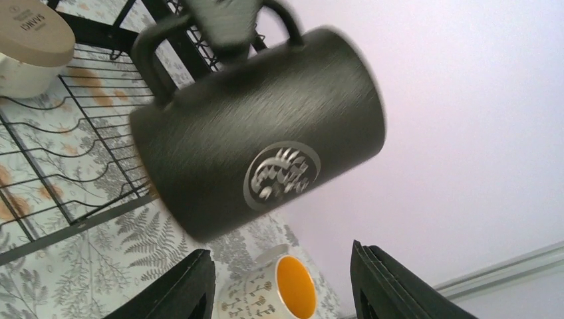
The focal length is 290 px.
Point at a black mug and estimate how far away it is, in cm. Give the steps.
Position in the image: (267, 129)
Endpoints: (138, 154), (352, 47)
Span in the image = √((352 - 138)² + (154 - 47)²) = 239 px
True span ≈ 11.6 cm
Depth = focal length × true span / span in the image = 290 × 11.6 / 239 = 14.1 cm
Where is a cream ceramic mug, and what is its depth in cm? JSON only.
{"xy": [271, 294], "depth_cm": 35.7}
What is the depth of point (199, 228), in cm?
14.4
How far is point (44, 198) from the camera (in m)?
0.317
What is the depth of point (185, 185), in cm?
13.2
